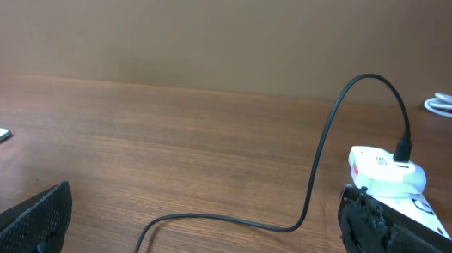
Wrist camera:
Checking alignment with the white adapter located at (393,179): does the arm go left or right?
Hmm, right.
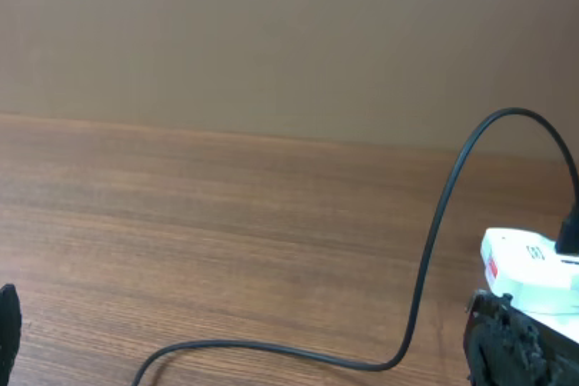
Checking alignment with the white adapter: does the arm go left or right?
Hmm, right.
